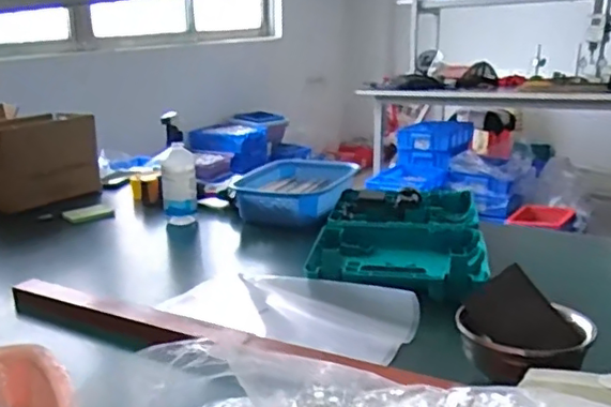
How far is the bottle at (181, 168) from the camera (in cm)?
123.7
